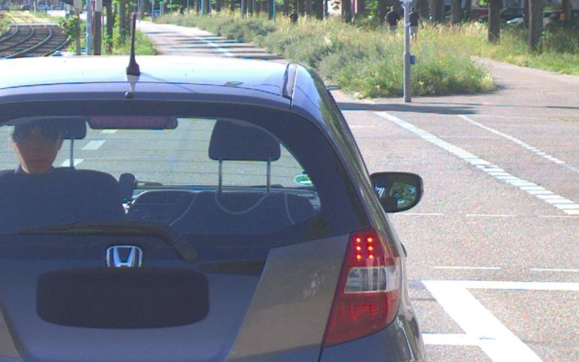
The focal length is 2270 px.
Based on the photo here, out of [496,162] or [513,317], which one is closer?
[513,317]

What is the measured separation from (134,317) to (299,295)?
442 mm

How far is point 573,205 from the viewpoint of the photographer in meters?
23.3

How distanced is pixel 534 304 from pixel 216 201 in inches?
318

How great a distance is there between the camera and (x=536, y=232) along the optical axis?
65.9 feet

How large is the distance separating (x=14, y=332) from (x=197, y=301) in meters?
0.48

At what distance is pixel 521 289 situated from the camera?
1522 cm

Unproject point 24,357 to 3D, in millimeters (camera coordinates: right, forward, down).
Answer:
(-688, 5900, 453)

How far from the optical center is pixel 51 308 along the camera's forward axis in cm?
604

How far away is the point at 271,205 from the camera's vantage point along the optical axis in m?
7.42

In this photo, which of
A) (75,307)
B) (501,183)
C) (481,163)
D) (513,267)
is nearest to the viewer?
(75,307)

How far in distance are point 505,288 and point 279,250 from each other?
796 centimetres

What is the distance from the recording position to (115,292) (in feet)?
19.4

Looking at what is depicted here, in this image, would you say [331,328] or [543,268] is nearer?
[331,328]

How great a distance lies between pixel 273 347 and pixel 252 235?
1.47m

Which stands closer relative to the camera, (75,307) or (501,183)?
(75,307)

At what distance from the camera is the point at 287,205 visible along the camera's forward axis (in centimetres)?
745

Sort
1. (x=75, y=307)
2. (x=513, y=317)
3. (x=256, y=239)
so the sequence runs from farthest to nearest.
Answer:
(x=513, y=317) → (x=256, y=239) → (x=75, y=307)

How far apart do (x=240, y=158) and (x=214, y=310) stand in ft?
4.90

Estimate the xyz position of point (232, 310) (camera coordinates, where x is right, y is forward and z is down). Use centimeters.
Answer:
(-15, 606, 34)

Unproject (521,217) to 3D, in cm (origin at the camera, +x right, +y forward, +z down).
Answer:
(218, 2143, 34)

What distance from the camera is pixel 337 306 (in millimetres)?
5996

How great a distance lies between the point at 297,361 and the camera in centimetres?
596
